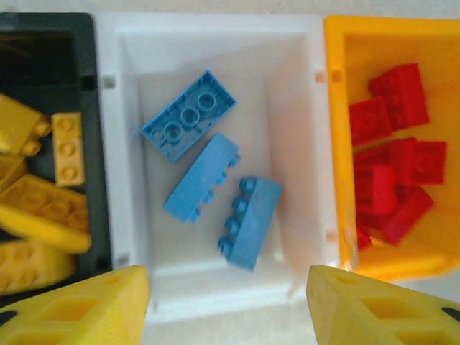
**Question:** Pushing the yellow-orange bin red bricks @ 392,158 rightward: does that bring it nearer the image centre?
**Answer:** No

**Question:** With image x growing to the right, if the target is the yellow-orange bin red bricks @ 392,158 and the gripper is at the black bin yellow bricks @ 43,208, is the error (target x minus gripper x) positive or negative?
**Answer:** Positive

